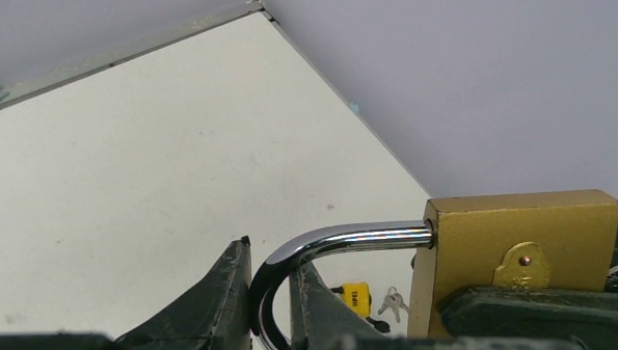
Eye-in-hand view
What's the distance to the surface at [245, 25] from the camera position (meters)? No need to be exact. 0.86 m
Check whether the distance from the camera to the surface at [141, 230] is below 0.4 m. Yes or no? no
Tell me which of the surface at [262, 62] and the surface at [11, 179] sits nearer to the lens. the surface at [11, 179]
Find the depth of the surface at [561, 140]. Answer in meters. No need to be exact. 0.68 m
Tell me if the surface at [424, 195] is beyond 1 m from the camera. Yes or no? no
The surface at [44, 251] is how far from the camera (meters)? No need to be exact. 0.53 m
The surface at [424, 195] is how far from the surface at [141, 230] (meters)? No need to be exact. 0.49 m
